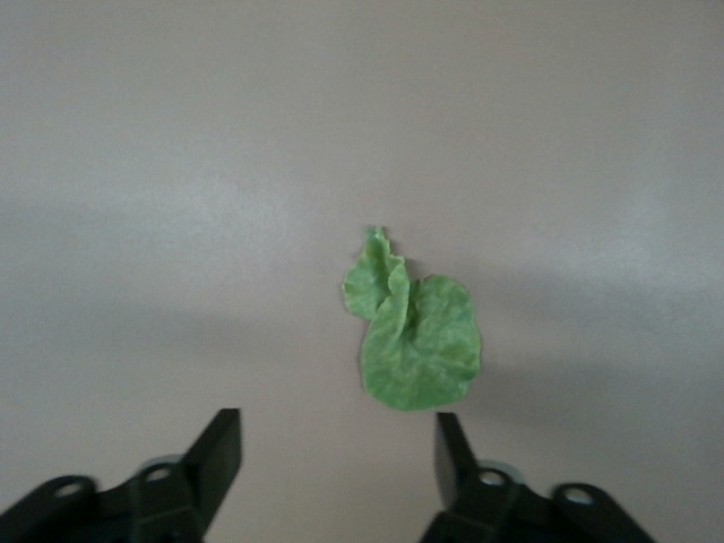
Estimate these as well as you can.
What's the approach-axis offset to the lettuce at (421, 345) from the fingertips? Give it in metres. Roughly 0.169 m.
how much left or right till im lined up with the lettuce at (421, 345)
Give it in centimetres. 5.2 cm to the right or so.
